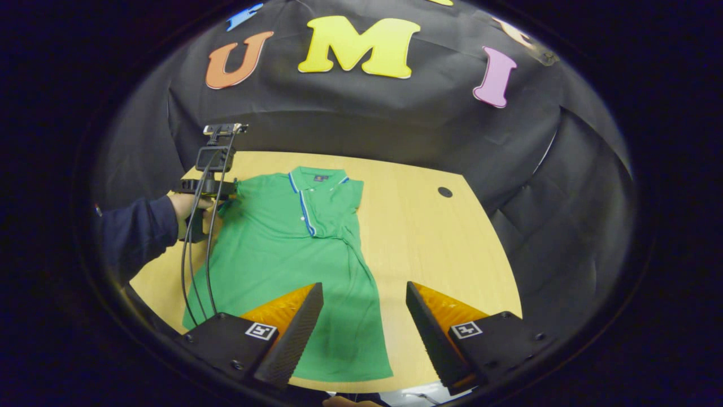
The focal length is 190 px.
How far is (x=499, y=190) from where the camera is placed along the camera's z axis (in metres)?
0.672

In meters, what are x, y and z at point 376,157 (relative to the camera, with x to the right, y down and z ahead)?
(0.051, -0.213, 0.650)

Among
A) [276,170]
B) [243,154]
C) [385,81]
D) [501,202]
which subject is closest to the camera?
[385,81]

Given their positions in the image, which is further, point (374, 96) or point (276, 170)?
point (276, 170)

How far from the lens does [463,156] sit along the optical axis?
60.0cm

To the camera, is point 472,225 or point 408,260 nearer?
point 408,260

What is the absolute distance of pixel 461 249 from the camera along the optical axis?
15.09 inches

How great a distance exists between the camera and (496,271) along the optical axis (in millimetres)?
334

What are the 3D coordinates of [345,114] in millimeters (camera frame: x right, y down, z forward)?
(-56, -344, 512)

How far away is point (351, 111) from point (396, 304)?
0.599 meters

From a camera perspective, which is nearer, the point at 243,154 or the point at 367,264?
the point at 367,264

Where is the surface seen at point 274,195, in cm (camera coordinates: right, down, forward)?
(-23.8, -3.9, 44.5)

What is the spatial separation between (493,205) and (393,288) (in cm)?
78.6

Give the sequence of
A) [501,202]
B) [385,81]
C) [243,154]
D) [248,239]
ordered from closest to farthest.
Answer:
[248,239], [385,81], [243,154], [501,202]

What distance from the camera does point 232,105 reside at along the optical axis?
1.452 feet

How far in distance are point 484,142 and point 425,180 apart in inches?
12.23

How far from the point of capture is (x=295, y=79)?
41.0 cm

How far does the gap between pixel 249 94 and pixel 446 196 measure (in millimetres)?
803

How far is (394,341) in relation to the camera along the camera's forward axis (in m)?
0.222

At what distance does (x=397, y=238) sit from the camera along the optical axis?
0.394 metres

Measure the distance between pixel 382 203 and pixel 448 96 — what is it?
0.452m

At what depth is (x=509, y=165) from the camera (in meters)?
0.570

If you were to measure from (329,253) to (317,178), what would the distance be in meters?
0.278
